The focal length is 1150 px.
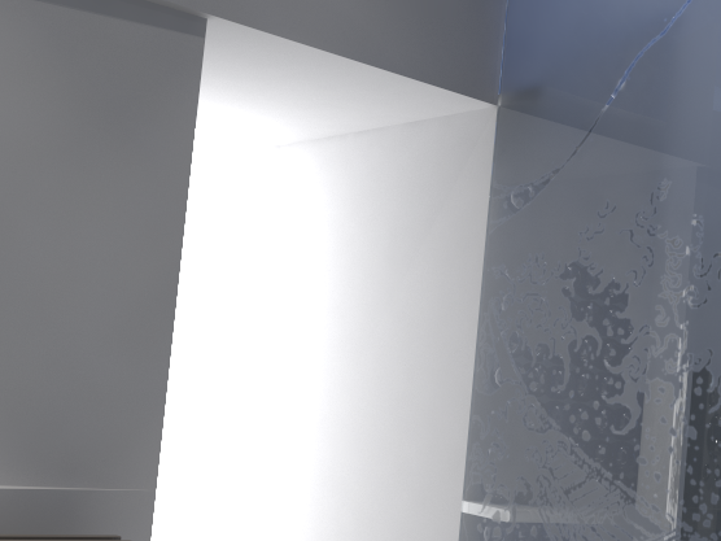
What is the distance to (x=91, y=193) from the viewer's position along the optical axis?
2.49 meters

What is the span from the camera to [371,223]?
3.64 meters

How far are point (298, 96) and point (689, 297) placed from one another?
127cm

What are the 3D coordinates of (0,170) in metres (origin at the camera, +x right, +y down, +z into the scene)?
(-0.75, -0.21, 2.36)

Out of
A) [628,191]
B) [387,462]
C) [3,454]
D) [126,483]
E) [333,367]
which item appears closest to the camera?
[3,454]

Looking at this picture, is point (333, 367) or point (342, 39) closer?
point (342, 39)

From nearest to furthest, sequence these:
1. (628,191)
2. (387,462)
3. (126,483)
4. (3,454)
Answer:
(3,454)
(126,483)
(628,191)
(387,462)

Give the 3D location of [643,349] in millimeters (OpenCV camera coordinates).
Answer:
(660, 186, 2762)

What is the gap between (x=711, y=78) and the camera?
2.72 metres

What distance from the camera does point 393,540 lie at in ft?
11.0

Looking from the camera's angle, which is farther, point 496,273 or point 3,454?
point 496,273

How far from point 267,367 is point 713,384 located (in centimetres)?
176

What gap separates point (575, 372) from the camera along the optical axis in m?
2.91

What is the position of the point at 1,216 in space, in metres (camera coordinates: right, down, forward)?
(-0.75, -0.11, 2.36)

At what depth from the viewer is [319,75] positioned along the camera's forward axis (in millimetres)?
3112

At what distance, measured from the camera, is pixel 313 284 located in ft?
12.6

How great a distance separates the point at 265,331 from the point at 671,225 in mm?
1677

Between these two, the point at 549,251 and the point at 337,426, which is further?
the point at 337,426

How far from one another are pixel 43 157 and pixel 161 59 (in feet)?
1.24

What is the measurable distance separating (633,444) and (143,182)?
129 cm

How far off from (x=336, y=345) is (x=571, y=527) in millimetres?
1100

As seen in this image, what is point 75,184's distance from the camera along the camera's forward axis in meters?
2.46

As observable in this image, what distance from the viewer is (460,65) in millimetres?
3188
